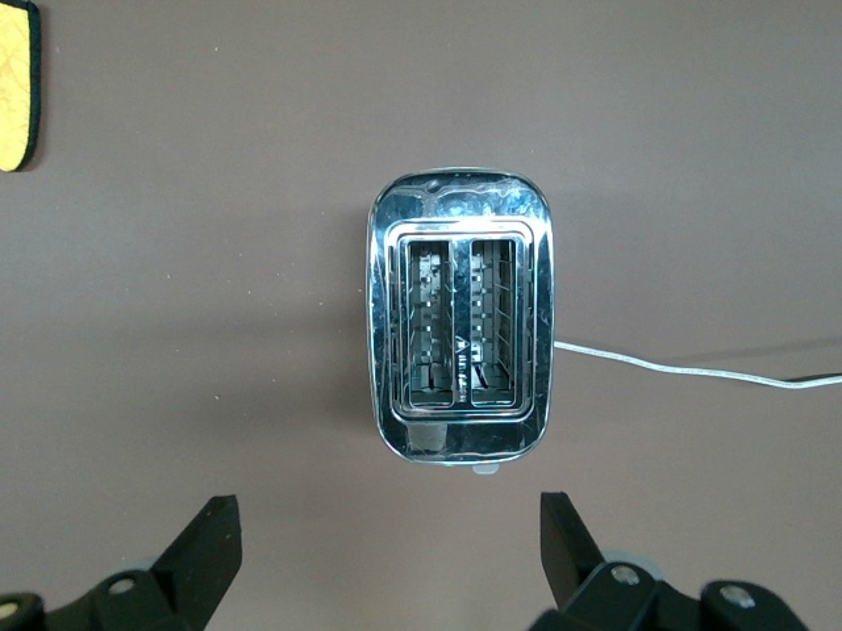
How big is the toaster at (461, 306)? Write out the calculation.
True size ≈ 24.7 cm
Edge pixels: (461, 168), (461, 464)
Apparent size = 464 - 168 = 296 px
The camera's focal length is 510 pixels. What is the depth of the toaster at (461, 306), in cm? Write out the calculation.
Depth = focal length * true size / apparent size = 510 * 24.7 / 296 = 42.6 cm
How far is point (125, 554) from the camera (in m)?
0.636
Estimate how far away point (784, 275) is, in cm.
59.2
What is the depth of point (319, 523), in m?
0.633
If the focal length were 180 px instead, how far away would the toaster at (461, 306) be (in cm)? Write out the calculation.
Depth = focal length * true size / apparent size = 180 * 24.7 / 296 = 15.0 cm
